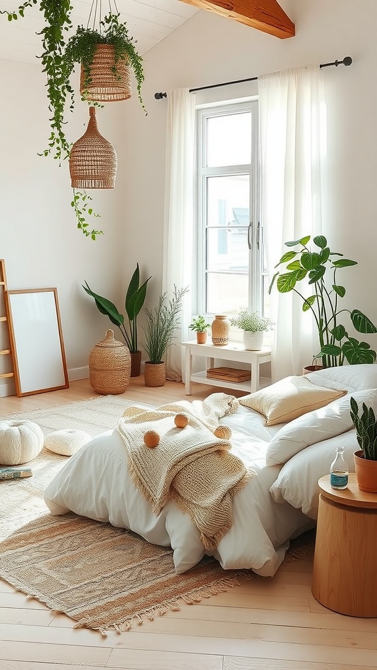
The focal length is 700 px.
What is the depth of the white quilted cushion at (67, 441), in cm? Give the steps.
Edges: (46, 436), (90, 441)
Real size: about 27.3 cm
Apparent size = sqrt((90 - 46)^2 + (441 - 436)^2) = 44 px
Distance from the camera = focal length * real size / apparent size = 700 * 27.3 / 44 = 434.3 cm
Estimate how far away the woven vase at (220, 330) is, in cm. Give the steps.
Edges: (219, 315), (219, 346)
Real size: about 25.2 cm
Apparent size = 346 - 315 = 31 px
Distance from the camera = focal length * real size / apparent size = 700 * 25.2 / 31 = 569.0 cm
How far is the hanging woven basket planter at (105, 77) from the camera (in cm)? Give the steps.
Edges: (105, 44), (105, 103)
Real size: about 30.7 cm
Apparent size = 103 - 44 = 59 px
Distance from the camera = focal length * real size / apparent size = 700 * 30.7 / 59 = 364.2 cm
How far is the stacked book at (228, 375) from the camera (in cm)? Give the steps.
Edges: (206, 371), (251, 377)
Real size: about 36.4 cm
Apparent size = sqrt((251 - 206)^2 + (377 - 371)^2) = 45 px
Distance from the camera = focal length * real size / apparent size = 700 * 36.4 / 45 = 566.2 cm
